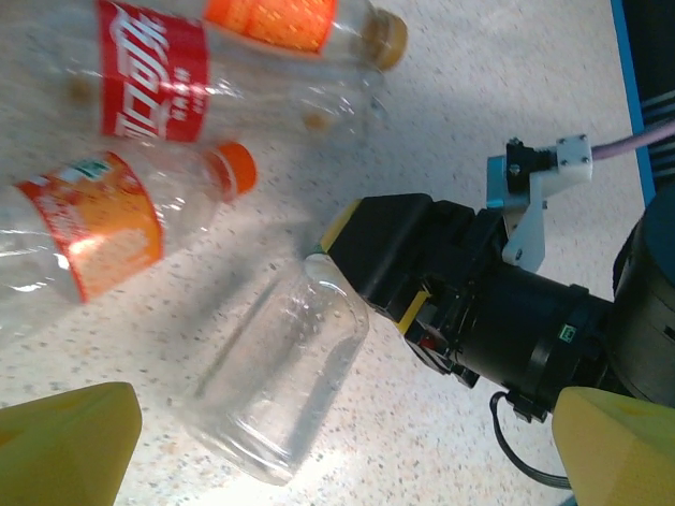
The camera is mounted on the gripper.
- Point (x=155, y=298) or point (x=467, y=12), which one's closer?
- Point (x=155, y=298).
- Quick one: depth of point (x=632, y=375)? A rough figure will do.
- About 0.13 m.
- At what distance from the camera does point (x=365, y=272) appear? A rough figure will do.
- About 0.20 m.
